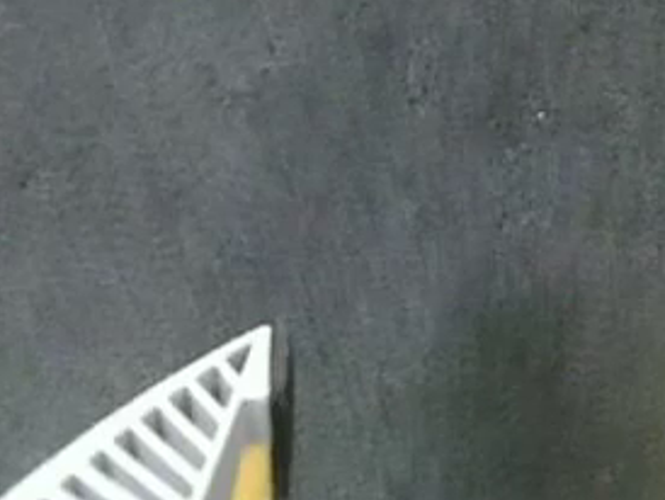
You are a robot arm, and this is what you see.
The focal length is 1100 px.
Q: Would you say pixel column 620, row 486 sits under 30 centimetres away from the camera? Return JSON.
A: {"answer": true}
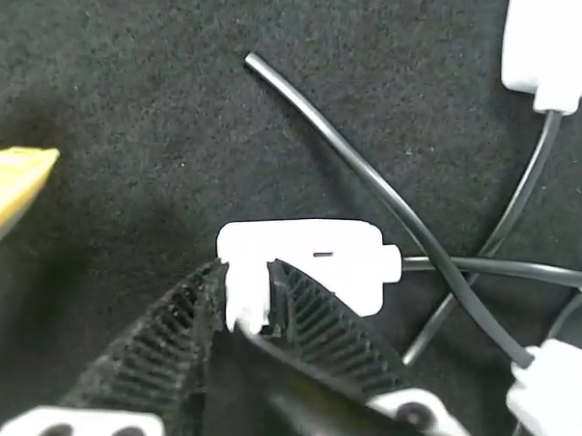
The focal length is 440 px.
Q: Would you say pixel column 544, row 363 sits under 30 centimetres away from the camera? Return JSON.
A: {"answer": true}
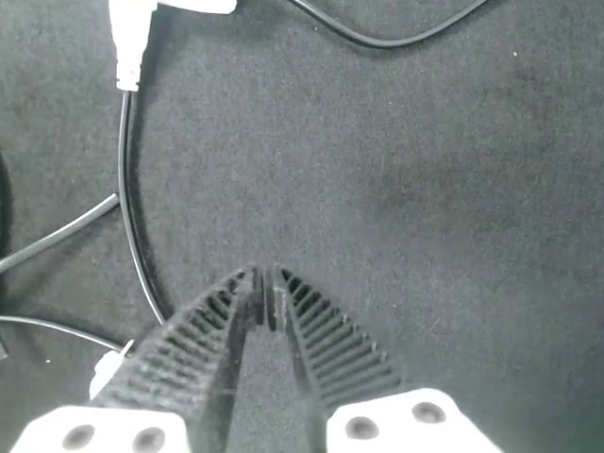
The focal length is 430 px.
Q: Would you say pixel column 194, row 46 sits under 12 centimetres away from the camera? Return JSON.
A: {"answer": false}
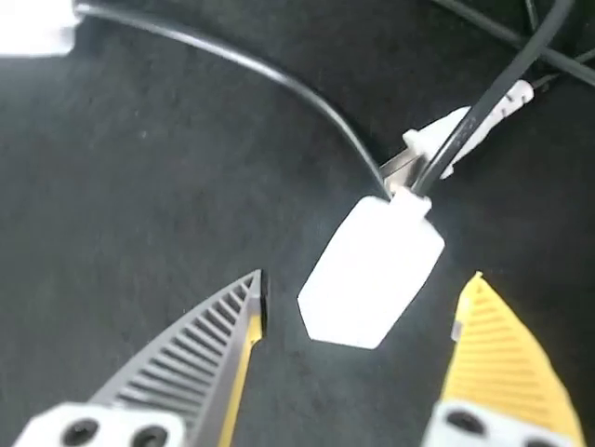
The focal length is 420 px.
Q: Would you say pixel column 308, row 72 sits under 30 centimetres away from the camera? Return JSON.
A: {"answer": true}
